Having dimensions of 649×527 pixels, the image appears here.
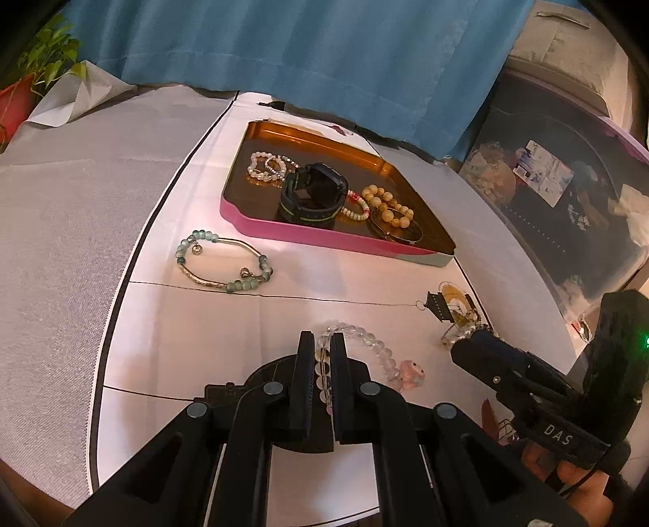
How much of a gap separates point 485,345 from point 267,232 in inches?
6.75

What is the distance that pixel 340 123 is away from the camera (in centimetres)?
54.8

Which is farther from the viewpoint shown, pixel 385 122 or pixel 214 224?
pixel 385 122

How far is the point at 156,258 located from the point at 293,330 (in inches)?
4.01

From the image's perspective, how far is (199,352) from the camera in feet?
0.372

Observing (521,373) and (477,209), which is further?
(477,209)

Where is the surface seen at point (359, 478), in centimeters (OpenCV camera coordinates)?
(1.9, 10.3, 9.5)

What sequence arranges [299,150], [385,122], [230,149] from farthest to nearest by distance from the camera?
[385,122], [299,150], [230,149]

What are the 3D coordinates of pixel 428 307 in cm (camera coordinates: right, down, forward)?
(9.1, 2.8, 20.0)

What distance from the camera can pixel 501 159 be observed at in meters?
0.498

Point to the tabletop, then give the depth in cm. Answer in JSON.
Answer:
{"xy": [203, 324], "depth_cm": 12.4}

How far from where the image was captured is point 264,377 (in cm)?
11.7

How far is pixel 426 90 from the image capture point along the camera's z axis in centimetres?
42.3

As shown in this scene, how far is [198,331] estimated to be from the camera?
0.395 feet

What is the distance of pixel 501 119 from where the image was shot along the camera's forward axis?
0.470 m

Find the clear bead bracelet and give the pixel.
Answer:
(373,345)

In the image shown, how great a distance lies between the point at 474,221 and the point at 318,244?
0.386 metres

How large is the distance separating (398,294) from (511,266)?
0.323 meters

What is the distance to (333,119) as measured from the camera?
53.9cm
